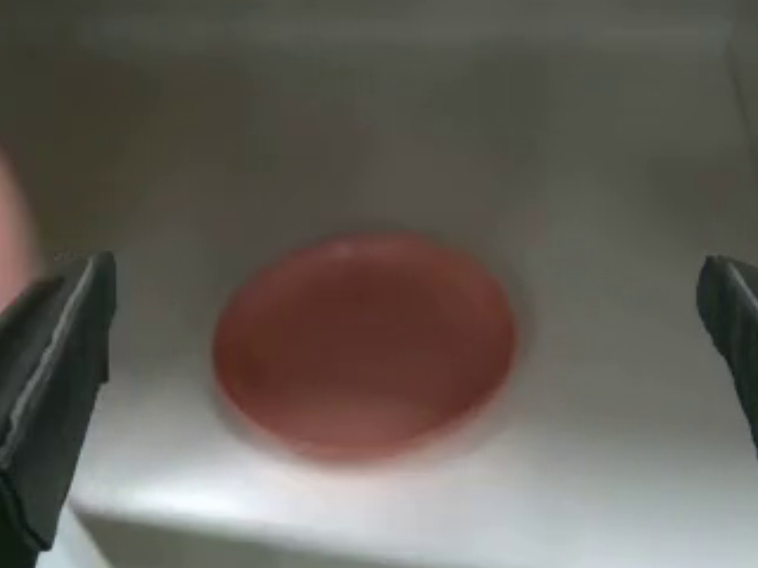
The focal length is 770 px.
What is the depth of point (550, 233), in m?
0.522
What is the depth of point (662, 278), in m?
0.480
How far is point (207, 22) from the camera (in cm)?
73.8
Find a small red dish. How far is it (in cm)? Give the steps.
Pixel: (363, 344)
Edges: (224, 394), (508, 299)
Size in the image = sqrt((508 - 224)^2 + (394 - 299)^2) = 299 px
Real size: about 17.0 cm
Distance from the camera = focal length * real size / size in the image = 770 * 17.0 / 299 = 43.8 cm
